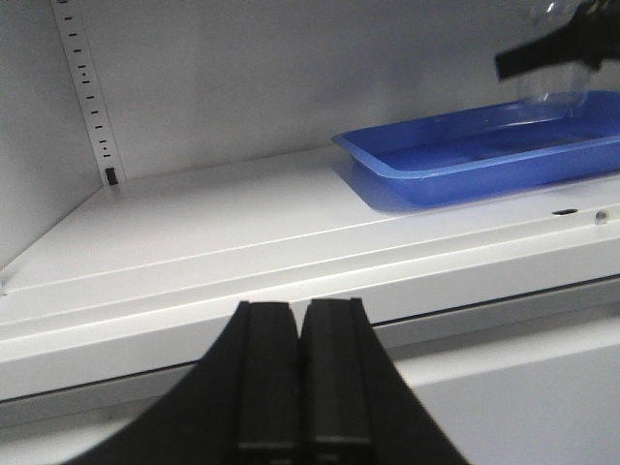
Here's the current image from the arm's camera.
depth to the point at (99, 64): 24in.
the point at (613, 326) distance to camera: 11in.
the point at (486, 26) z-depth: 26in.
